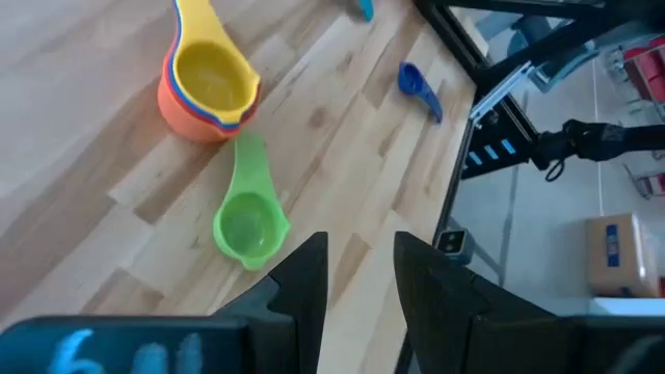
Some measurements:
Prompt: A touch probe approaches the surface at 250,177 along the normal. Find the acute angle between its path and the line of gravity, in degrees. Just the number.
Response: 20

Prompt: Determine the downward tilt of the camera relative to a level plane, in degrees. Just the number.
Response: 50

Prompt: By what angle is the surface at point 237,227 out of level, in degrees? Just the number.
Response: 4

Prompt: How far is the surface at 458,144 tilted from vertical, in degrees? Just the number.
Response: 90

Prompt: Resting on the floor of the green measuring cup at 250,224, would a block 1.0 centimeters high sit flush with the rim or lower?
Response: yes

